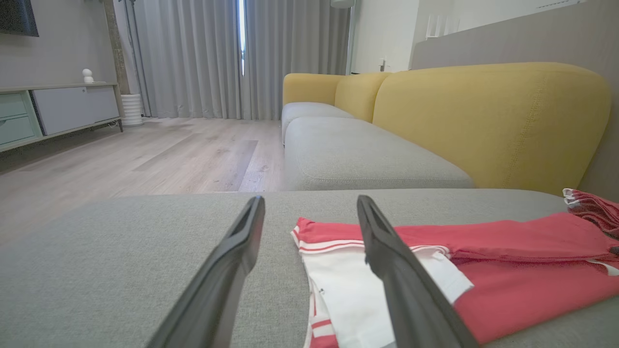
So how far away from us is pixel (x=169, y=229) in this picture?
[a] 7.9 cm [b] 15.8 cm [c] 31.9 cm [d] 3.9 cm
c
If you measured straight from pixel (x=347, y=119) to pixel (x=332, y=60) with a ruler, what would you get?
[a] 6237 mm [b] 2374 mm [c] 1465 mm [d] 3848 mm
b
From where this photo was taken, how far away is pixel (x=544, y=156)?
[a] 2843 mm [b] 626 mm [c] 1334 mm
b
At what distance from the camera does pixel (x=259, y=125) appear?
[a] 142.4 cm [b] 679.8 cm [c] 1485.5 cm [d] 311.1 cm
d
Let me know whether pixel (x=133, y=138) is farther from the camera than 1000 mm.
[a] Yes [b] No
a
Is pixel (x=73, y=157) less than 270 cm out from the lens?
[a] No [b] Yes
b
